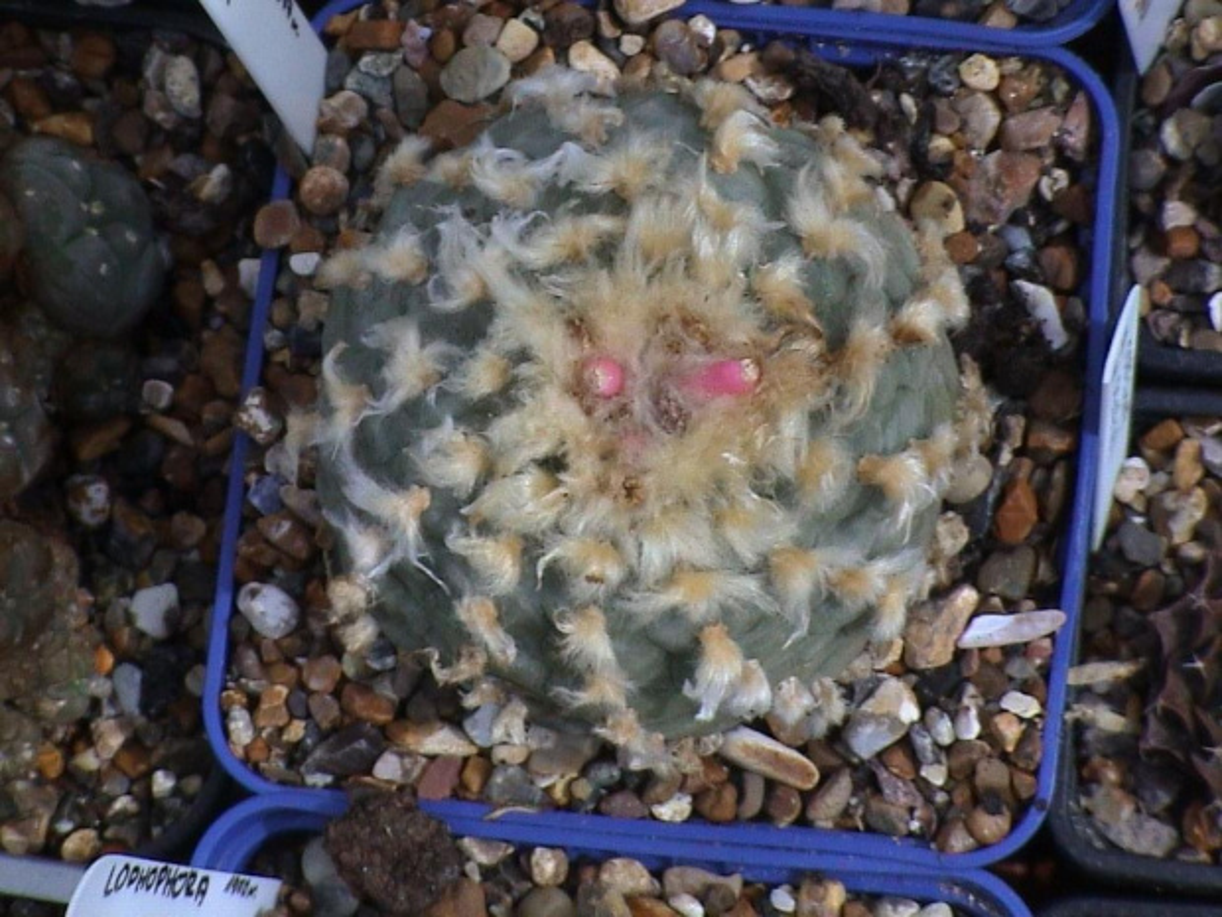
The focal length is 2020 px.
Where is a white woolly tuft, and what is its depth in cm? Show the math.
Location: (702, 596)
Edges: (623, 602), (767, 590)
Apparent span = √((767 − 623)² + (602 − 590)²) = 144 px
True span ≈ 1.4 cm
Distance from the camera = focal length × true span / apparent span = 2020 × 1.4 / 144 = 19.6 cm
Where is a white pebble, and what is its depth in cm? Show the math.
Location: (1010, 628)
Edges: (958, 639), (1063, 618)
Apparent span = √((1063 − 958)² + (639 − 618)²) = 107 px
True span ≈ 1.4 cm
Distance from the camera = focal length × true span / apparent span = 2020 × 1.4 / 107 = 26.4 cm
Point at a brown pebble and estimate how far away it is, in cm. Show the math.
Location: (454, 123)
Edges: (420, 133), (493, 113)
Apparent span = √((493 − 420)² + (133 − 113)²) = 76 px
True span ≈ 1.0 cm
Distance from the camera = focal length × true span / apparent span = 2020 × 1.0 / 76 = 26.6 cm
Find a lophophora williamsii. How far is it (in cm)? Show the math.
Location: (639, 407)
Edges: (349, 643), (876, 176)
Apparent span = √((876 − 349)² + (643 − 176)²) = 704 px
True span ≈ 7.2 cm
Distance from the camera = focal length × true span / apparent span = 2020 × 7.2 / 704 = 20.7 cm
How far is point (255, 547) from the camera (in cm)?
26.8
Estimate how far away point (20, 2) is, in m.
0.29
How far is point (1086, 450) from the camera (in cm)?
26.5
